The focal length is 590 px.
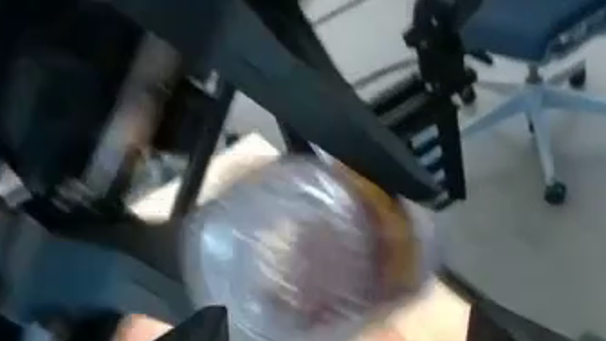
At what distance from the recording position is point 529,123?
207.9 centimetres

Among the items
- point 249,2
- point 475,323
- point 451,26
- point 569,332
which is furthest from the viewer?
point 569,332

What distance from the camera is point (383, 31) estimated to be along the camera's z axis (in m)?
2.913

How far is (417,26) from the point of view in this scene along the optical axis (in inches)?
31.49

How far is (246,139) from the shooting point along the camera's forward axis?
909mm

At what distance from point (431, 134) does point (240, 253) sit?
76.2cm

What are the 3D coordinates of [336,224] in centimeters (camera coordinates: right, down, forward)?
(0.6, 1.0, 10.3)

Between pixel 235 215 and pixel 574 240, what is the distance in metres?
1.721

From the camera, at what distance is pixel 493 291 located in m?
1.583

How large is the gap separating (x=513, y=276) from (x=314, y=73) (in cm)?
161.8

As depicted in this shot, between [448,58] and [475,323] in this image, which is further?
[448,58]

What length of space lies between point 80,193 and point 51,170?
0.46 inches

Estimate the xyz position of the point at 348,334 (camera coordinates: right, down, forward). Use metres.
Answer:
(0.009, 0.031, 0.107)

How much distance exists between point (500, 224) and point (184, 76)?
68.08 inches

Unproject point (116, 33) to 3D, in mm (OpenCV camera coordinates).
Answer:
(-45, -33, 144)

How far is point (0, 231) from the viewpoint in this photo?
14.5 centimetres

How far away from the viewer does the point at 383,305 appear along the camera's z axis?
0.110 meters

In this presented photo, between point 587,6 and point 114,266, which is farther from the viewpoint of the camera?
point 587,6

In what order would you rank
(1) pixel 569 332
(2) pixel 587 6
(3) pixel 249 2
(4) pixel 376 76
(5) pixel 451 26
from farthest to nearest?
(2) pixel 587 6
(1) pixel 569 332
(4) pixel 376 76
(5) pixel 451 26
(3) pixel 249 2

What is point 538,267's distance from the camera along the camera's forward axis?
1.599 metres

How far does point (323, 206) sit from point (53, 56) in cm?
8.1

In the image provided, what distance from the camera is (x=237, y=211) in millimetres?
112

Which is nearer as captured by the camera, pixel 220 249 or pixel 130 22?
pixel 220 249
